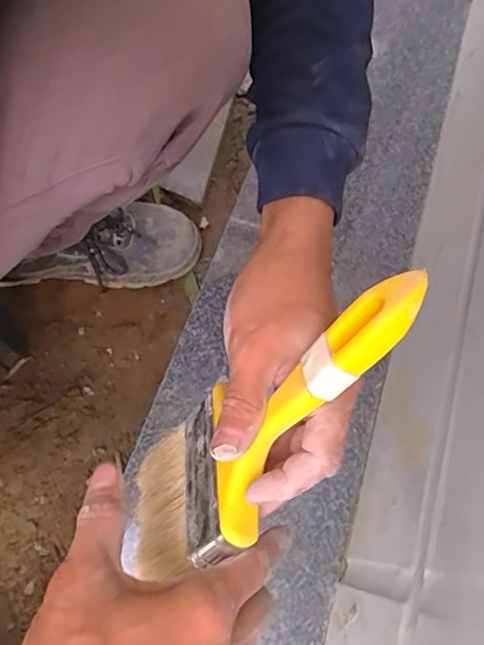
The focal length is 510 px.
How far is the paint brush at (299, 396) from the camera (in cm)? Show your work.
Opposite edges: (381, 281), (162, 581)
True size across the line of sight ≈ 18.7 cm
Size in the image = sqrt((381 - 162)^2 + (581 - 281)^2) = 371 px
Depth = focal length * true size / size in the image = 510 * 18.7 / 371 = 25.7 cm
